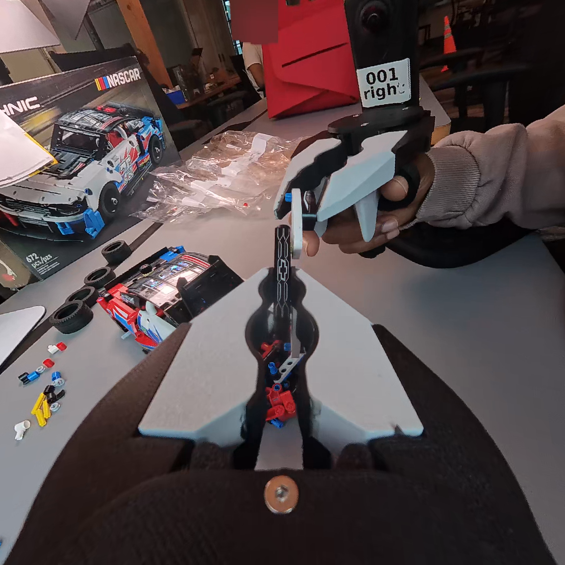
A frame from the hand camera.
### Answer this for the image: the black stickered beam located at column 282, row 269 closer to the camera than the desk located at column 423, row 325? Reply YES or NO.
YES.

